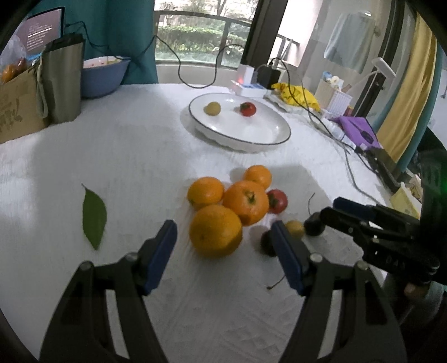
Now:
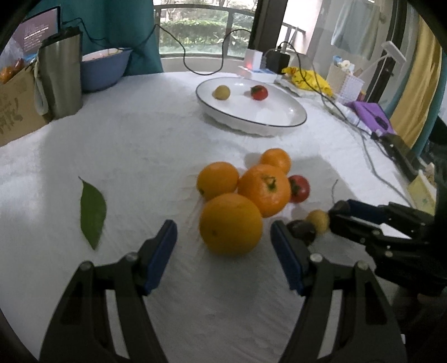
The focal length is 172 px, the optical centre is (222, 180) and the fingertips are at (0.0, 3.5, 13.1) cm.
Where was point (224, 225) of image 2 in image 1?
[210, 231]
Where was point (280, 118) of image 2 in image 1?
[265, 135]
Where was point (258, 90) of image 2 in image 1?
[246, 107]
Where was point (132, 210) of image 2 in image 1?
[131, 216]
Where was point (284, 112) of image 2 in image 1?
[270, 129]
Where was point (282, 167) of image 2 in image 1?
[262, 182]
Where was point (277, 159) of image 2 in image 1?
[258, 175]
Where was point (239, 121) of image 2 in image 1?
[226, 138]
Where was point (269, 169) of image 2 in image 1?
[250, 185]
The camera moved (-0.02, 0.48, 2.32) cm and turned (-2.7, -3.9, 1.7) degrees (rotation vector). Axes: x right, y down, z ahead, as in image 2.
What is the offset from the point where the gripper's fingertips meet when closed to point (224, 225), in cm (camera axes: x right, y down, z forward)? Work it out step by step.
In image 1: (210, 231)
Lens distortion: small
Without the rotation = (210, 231) rotated by (2.7, 3.9, -1.7) degrees = (223, 222)
Shift in y = 222 − 225 = -3 px, too small to triangulate
Depth ≈ 9.6 cm
Right of the camera = (x − centre x) × depth / focal length = (224 − 222) × 9.6 / 172 = 0.1 cm
Down from the camera = (y − centre y) × depth / focal length = (225 − 180) × 9.6 / 172 = 2.5 cm
Offset = (right, down, depth) − fingertips = (0.1, 2.5, 9.6) − (0.0, 3.5, 13.1) = (0.1, -1.0, -3.5) cm
Between the fingers? maybe
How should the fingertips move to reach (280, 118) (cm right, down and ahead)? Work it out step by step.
In image 1: (265, 135)
Lens distortion: small
Without the rotation = (265, 135) rotated by (2.7, 3.9, -1.7) degrees = (277, 124)
Shift in y = 124 − 118 = 6 px, too small to triangulate
Depth ≈ 25.3 cm
Right of the camera ≈ 9.4 cm
Down from the camera ≈ -10.0 cm
Offset = (right, down, depth) − fingertips = (9.4, -10.0, 25.3) − (0.0, 3.5, 13.1) = (9.4, -13.5, 12.2) cm
Between the fingers? no
